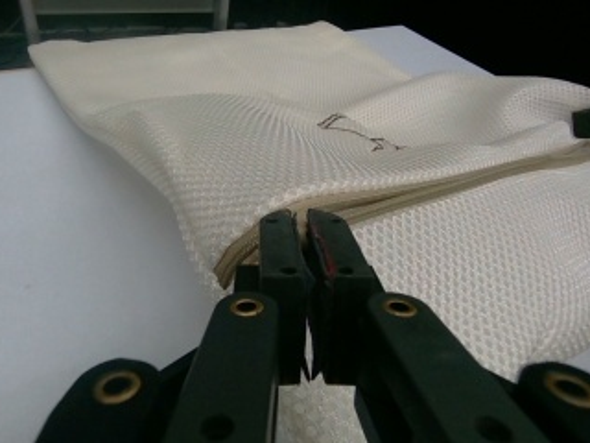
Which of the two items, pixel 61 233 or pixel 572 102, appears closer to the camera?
pixel 61 233

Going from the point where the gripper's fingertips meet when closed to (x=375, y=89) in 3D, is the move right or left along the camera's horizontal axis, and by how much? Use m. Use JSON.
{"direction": "right", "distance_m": 0.086}

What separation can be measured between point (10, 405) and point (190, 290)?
0.097 m

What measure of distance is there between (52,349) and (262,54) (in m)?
0.366

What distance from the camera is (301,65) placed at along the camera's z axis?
44.2cm

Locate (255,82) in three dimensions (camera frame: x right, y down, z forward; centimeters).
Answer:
(-4.0, -13.8, 39.4)

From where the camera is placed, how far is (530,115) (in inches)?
12.98

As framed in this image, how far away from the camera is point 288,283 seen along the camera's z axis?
0.262 ft

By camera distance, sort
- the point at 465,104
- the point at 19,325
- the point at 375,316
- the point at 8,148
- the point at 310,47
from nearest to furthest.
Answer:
the point at 375,316 < the point at 19,325 < the point at 8,148 < the point at 465,104 < the point at 310,47

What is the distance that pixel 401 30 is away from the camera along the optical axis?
603mm

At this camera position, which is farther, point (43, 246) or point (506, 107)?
point (506, 107)

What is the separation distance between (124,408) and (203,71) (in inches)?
15.10

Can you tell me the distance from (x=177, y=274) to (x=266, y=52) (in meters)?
0.310

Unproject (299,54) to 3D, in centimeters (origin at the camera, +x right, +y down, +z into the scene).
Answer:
(0.4, -19.2, 46.1)

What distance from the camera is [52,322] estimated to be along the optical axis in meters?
0.191

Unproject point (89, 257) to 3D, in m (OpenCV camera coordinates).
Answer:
(-0.119, 0.021, 0.221)

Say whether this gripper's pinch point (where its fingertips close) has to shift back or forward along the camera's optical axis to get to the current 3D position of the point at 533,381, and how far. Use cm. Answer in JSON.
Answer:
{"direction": "back", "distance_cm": 5.3}

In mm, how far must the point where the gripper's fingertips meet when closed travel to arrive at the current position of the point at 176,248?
144

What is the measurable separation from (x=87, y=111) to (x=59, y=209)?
100 millimetres

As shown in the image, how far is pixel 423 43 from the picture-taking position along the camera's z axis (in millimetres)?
582

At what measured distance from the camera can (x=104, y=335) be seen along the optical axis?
193 millimetres

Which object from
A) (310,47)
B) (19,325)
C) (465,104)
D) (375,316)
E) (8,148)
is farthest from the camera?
(310,47)

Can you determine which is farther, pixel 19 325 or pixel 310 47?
pixel 310 47

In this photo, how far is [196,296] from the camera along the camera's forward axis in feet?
0.721

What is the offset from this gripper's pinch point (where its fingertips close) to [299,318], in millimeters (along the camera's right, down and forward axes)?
(1, 12, -34)

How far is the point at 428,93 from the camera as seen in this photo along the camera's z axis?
38.7 centimetres

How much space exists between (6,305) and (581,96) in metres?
0.414
